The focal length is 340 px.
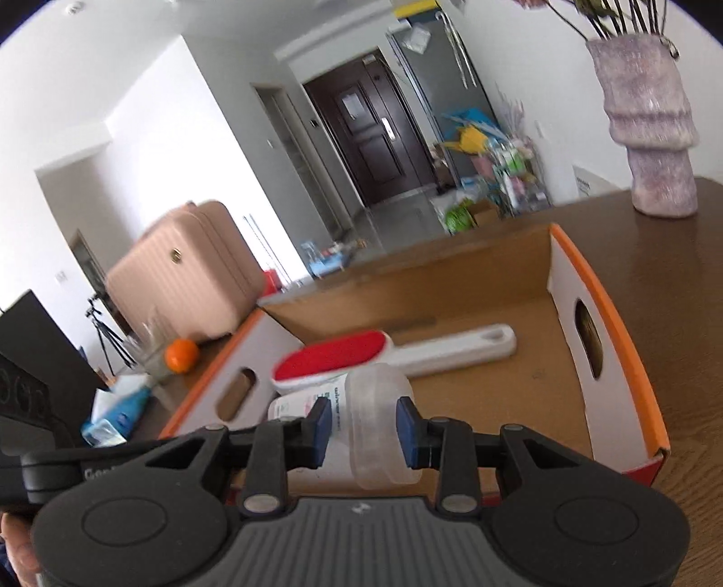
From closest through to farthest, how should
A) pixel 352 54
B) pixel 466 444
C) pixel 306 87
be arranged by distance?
1. pixel 466 444
2. pixel 352 54
3. pixel 306 87

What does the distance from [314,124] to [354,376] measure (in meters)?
4.746

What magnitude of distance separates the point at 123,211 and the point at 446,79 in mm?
3463

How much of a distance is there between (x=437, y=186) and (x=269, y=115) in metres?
2.297

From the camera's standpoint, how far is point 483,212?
6.703 feet

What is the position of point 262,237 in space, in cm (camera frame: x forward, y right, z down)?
(280.1, -88.5, -78.3)

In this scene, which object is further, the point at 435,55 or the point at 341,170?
the point at 341,170

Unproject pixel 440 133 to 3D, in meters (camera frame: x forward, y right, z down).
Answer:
(2.423, 0.648, -1.603)

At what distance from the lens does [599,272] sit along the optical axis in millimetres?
277

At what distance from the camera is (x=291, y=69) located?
11.833ft

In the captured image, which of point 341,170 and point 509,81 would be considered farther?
point 341,170

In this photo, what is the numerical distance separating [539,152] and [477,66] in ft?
3.762

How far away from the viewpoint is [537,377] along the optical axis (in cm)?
22.0

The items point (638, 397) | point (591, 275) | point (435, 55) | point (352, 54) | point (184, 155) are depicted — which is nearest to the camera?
point (638, 397)

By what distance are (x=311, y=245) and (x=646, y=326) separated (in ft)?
9.865

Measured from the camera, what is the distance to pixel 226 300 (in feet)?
1.740

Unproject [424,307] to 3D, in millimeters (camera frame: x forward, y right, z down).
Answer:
(327, 60, -19)

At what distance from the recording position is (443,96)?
7.426 feet

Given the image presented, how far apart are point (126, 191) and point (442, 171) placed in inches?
143.54

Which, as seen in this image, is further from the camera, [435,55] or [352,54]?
[352,54]

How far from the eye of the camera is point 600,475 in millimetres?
56

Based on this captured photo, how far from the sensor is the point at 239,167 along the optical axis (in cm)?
245.3

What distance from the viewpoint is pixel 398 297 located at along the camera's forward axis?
1.082ft
